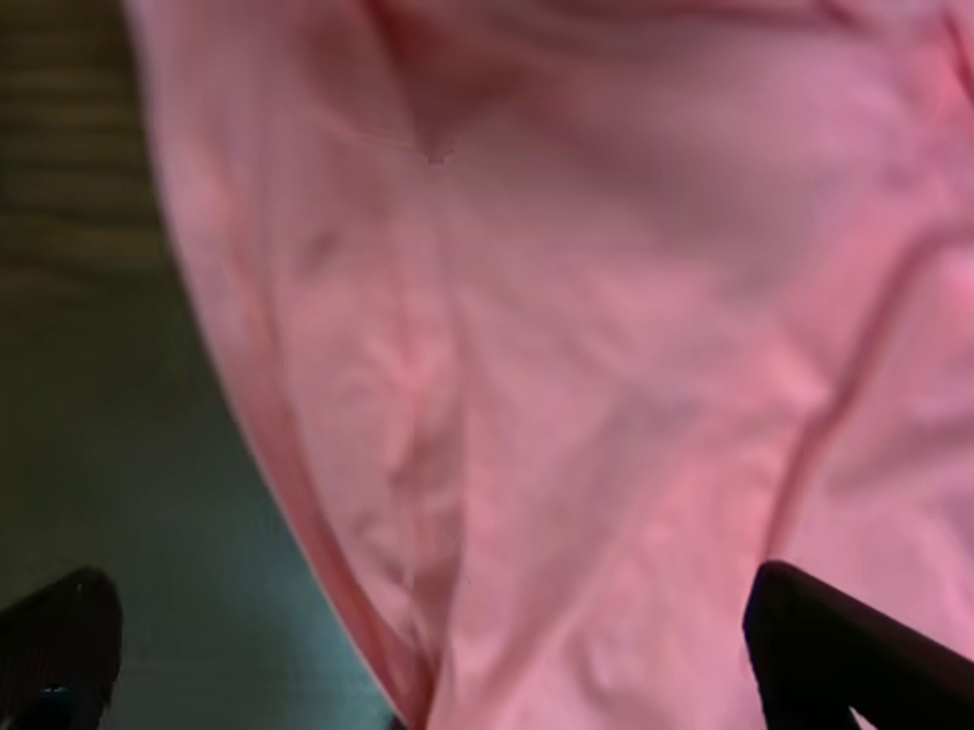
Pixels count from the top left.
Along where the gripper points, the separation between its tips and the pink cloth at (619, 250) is 5.2in.
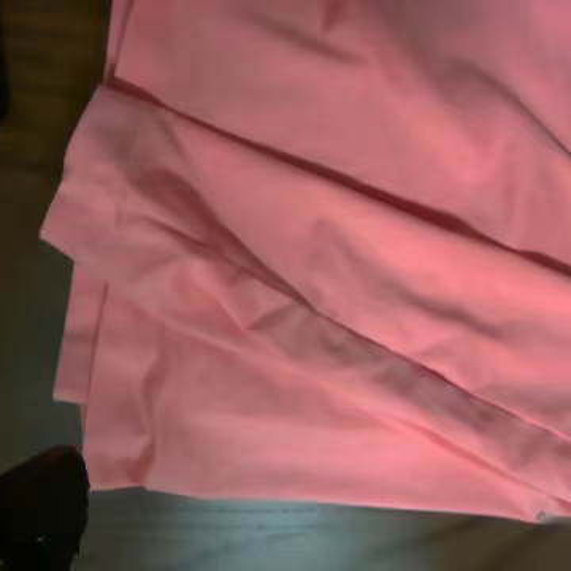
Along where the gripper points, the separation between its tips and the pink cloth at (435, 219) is 6.2in.
